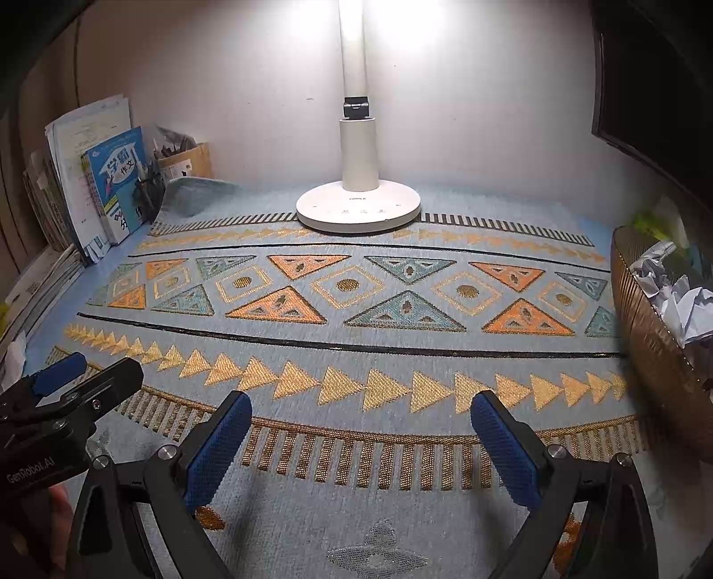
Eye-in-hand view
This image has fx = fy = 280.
Work out how far the desk lamp located at (358, 179) is from the camera's viewpoint. Answer in metres.
Answer: 0.329 meters
How far is the mat located at (356, 356) from where the picture was taken in metres?
Answer: 0.175 meters
What is the depth value of the surface at (222, 424) in metres?
Answer: 0.082 meters
Could you estimate how far the surface at (525, 445) is from the camera in metres?
Answer: 0.068 meters
